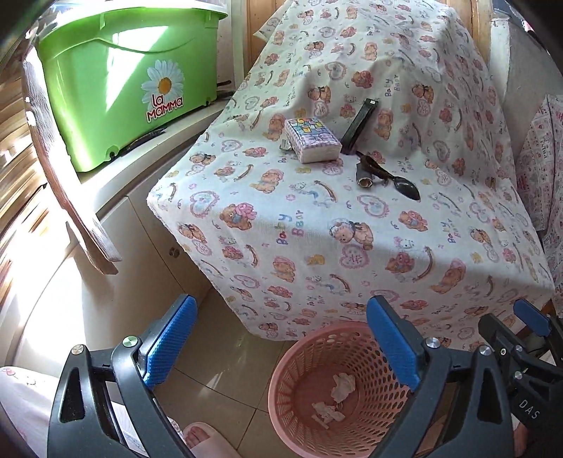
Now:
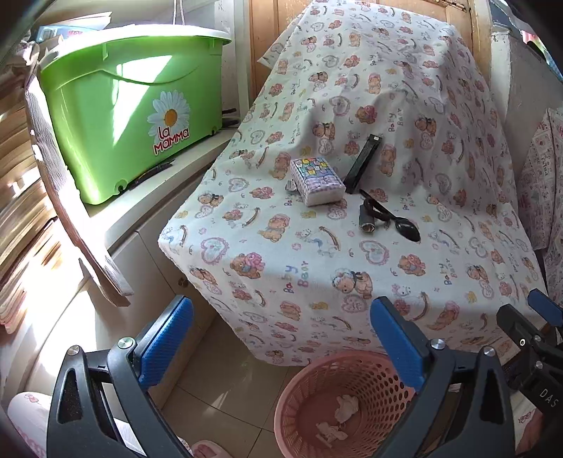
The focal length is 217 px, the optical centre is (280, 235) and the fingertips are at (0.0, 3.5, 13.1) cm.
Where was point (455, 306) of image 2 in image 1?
[461, 264]
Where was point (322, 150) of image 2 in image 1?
[318, 113]
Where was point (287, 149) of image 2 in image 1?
[282, 111]
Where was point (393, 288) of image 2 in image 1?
[395, 240]
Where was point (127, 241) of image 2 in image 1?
[116, 205]
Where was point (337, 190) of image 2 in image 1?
[333, 146]
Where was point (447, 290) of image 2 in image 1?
[451, 248]
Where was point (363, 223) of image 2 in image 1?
[360, 178]
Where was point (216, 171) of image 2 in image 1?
[209, 134]
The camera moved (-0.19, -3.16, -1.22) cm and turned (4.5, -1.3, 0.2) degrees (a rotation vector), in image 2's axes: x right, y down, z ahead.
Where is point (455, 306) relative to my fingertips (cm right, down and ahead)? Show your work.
In image 1: (461, 264)
Lens distortion: too large to triangulate
Estimated depth ≈ 15.1 cm
Right of the camera ≈ 17.0 cm
Down from the camera ≈ 6.9 cm
From the fingertips = (right, down, depth) - fingertips = (17.0, 6.9, 15.1) - (0.0, 3.5, 13.1) = (17.0, 3.4, 2.0) cm
Between the fingers? no
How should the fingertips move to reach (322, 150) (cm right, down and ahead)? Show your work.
In image 1: (318, 113)
Lens distortion: too large to triangulate
Estimated depth ≈ 31.6 cm
Right of the camera ≈ 6.7 cm
Down from the camera ≈ -13.2 cm
From the fingertips = (right, down, depth) - fingertips = (6.7, -13.2, 31.6) - (0.0, 3.5, 13.1) = (6.7, -16.7, 18.5) cm
Between the fingers? no
